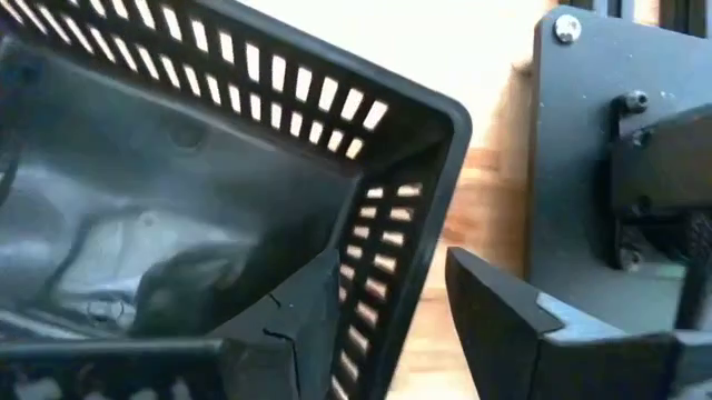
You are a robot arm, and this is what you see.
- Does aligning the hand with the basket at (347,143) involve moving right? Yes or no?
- No.
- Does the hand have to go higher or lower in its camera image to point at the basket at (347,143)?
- Up.
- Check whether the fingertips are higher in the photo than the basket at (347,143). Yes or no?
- No.
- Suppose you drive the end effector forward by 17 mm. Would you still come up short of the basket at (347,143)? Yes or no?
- Yes.
